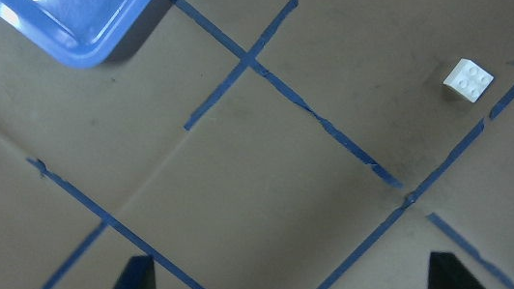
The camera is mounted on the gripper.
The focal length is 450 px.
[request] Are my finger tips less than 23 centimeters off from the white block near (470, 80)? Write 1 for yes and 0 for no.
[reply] 0
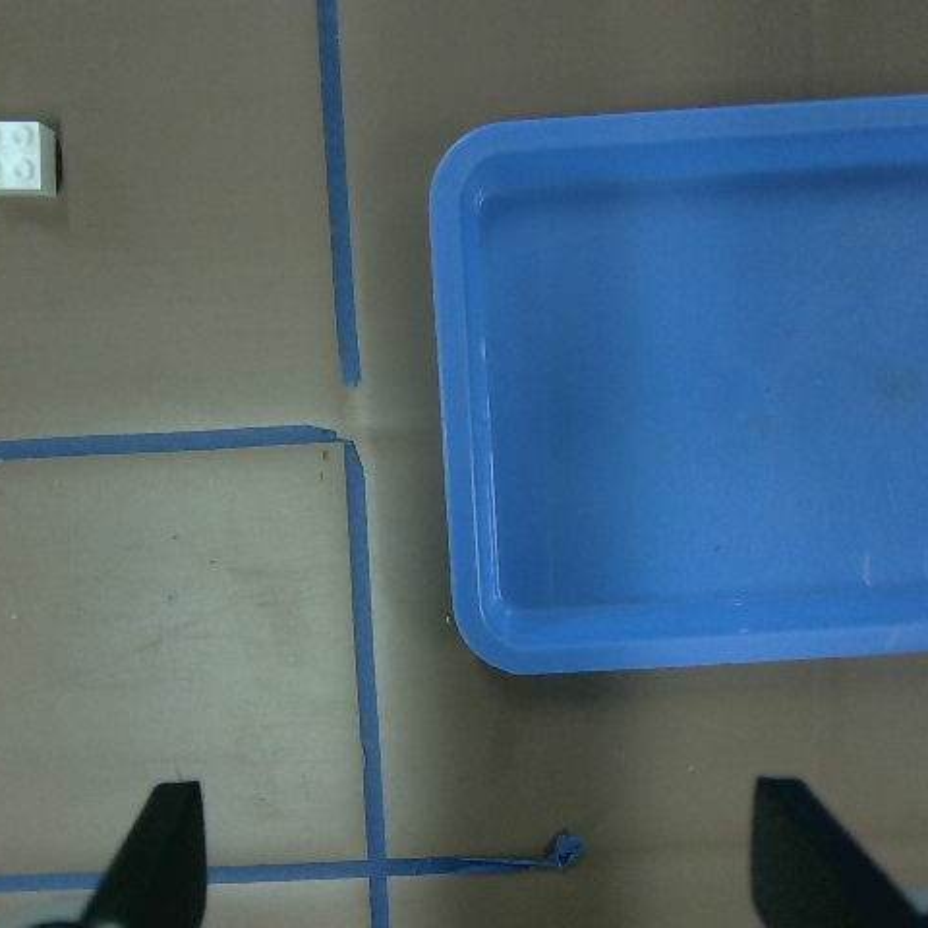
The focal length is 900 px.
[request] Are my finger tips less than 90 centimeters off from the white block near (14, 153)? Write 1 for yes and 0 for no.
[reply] 1
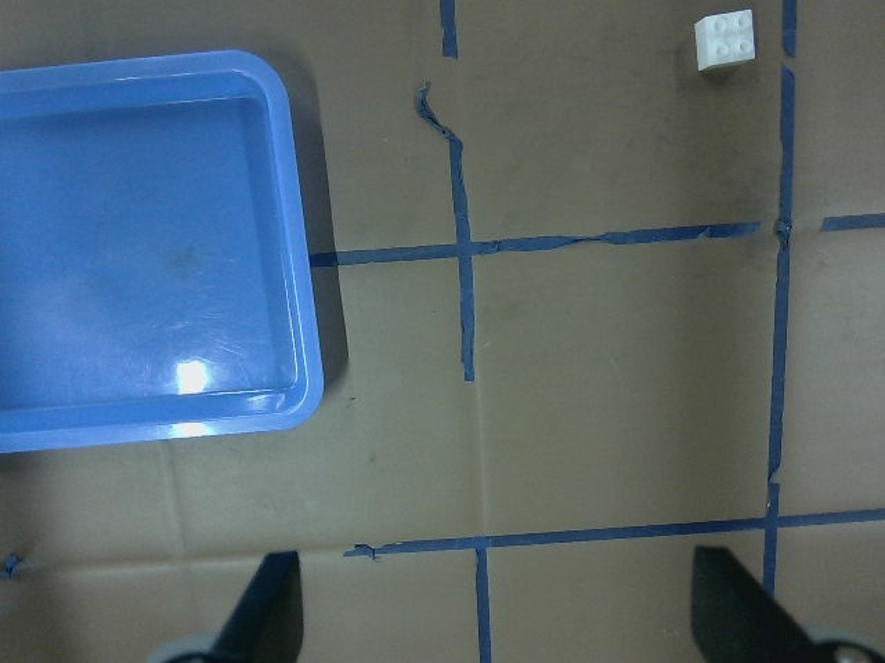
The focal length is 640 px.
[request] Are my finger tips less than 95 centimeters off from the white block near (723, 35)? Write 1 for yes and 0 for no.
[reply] 1
